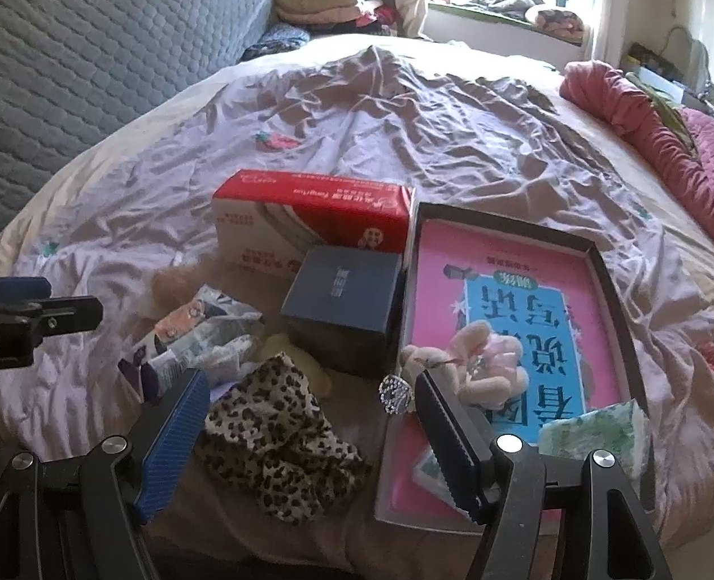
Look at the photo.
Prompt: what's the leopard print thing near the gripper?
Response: It's a crumpled piece of fabric.

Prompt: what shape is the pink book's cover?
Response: rectangular

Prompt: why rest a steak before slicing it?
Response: Resting lets the juices settle so less runs out when you cut it.

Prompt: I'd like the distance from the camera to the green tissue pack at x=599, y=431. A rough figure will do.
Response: Around 169 mm

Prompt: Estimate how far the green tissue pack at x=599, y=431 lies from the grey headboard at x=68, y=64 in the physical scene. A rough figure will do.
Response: Around 948 mm

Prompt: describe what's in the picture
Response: A robot's grippers reach over a bed with a rumpled mauve sheet, where boxes, a plastic packet, a patterned cloth, a soft toy and a shallow tray holding a pink book are laid out.

